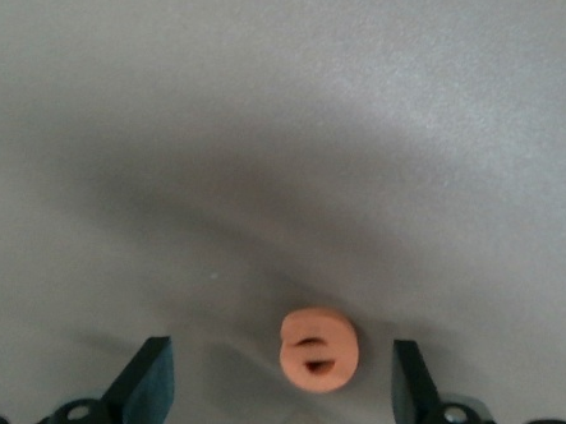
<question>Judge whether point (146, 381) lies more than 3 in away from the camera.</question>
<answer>Yes.</answer>
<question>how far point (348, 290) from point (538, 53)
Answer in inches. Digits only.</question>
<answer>3.8</answer>
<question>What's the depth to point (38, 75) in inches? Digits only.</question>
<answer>6.4</answer>
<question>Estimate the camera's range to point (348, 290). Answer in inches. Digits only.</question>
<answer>6.4</answer>
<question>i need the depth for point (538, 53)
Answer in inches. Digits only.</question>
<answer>5.7</answer>
